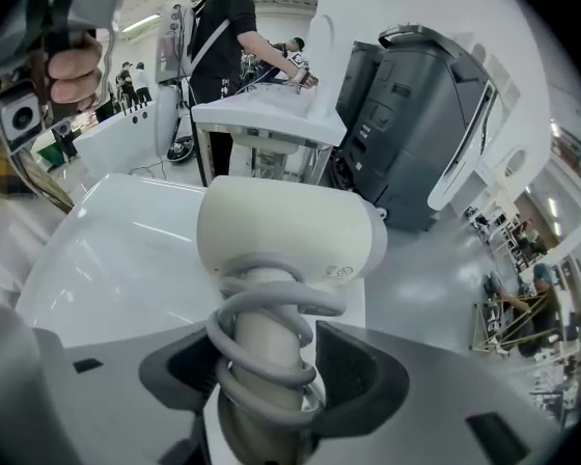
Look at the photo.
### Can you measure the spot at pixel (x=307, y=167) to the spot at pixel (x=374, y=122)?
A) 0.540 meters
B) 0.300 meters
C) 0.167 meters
A

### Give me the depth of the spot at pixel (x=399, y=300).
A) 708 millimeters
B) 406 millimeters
A

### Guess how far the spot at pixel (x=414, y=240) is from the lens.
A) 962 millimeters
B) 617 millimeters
A

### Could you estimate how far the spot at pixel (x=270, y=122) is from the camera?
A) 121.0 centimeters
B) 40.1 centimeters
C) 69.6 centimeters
B

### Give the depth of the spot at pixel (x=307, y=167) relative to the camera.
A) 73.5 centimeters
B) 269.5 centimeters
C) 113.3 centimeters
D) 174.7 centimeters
C

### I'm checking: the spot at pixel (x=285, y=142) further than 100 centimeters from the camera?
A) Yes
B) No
B

